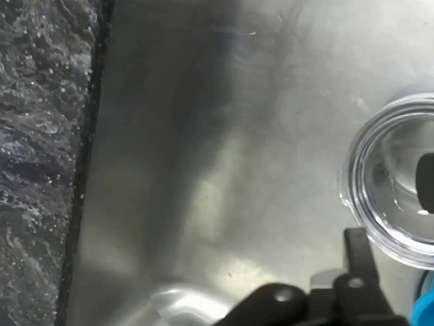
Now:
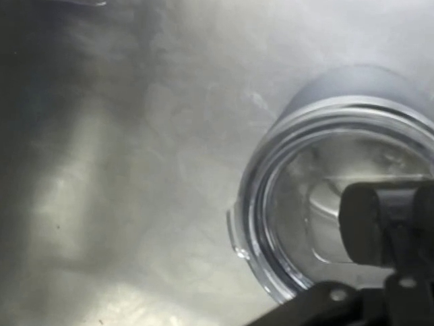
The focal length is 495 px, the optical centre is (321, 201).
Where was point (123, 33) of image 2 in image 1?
[266, 54]
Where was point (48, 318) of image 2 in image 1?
[193, 266]
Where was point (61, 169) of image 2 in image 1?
[214, 152]
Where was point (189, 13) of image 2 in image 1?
[313, 38]
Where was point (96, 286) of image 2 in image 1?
[229, 246]
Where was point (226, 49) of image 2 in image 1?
[339, 65]
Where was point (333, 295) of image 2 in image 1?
on the gripper
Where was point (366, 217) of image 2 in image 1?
out of view
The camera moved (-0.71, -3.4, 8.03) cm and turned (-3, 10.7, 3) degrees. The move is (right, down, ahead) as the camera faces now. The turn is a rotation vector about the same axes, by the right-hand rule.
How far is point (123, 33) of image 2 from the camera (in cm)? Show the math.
In image 1: (266, 54)
Lens distortion: small
With the camera's turn undone = (266, 54) rotated by (3, -10.7, -3) degrees = (158, 24)
Disparity in x = 158 − 123 = 35 px
Pixels from centre = 158 − 321 = -163 px
Depth = (focal length × move right − pixels from centre × move ahead) ÷ disparity = (495 × (-0.71) − (-163) × 8.03) ÷ 35 = (-351.45 − (-1308.89)) ÷ 35 = 957.44 ÷ 35 = 27.4 cm
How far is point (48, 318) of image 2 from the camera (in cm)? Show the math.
In image 1: (193, 266)
Lens distortion: small
With the camera's turn undone = (193, 266) rotated by (3, -10.7, -3) degrees = (93, 253)
Disparity in y = 253 − 318 = -65 px
Pixels from centre = 253 − 201 = 52 px
Depth = (focal length × move down − pixels from centre × move ahead) ÷ disparity = (495 × (-3.4) − 52 × 8.03) ÷ (-65) = (-1683 − 417.56) ÷ (-65) = -2100.56 ÷ (-65) = 32.3 cm
